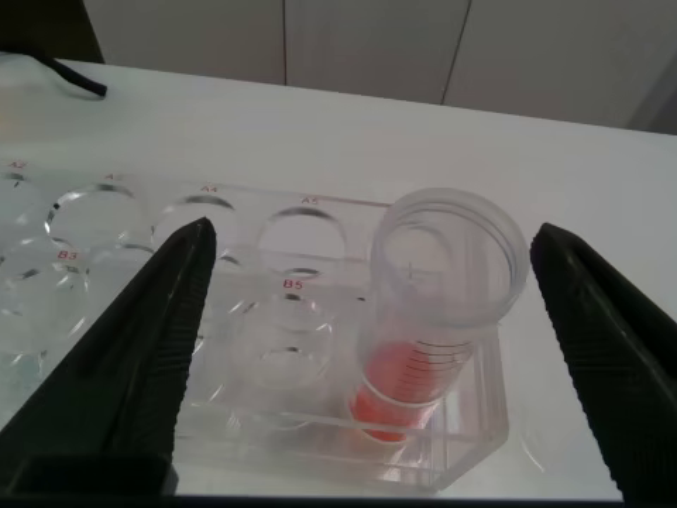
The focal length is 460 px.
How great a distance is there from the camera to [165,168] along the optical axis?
0.866 ft

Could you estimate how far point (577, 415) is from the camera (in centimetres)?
18.8

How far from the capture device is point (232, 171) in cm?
26.5

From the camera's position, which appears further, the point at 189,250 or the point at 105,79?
the point at 105,79

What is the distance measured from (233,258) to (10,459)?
93 mm

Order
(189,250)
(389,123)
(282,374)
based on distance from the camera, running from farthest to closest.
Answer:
(389,123) > (282,374) > (189,250)

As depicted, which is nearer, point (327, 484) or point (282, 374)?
point (282, 374)

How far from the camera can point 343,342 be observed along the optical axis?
0.436ft

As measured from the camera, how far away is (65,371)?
0.241ft

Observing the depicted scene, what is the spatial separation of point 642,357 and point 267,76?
1134mm

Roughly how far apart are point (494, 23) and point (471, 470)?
3.106ft

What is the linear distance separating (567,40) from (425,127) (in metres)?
0.695

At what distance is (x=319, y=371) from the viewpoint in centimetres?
12.8

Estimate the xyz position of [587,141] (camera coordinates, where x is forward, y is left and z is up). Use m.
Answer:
(0.295, -0.161, 0.072)

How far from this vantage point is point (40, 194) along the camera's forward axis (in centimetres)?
16.0

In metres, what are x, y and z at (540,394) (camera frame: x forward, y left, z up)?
(0.193, -0.085, -0.059)

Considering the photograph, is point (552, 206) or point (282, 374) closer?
point (282, 374)

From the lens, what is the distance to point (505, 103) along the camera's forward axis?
977 millimetres

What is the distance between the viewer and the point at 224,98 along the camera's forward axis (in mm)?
306

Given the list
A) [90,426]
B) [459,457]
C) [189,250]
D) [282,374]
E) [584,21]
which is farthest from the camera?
[584,21]

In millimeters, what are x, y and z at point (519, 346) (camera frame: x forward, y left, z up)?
(206, -81, -42)

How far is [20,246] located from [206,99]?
0.618 feet

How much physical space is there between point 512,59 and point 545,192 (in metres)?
0.774
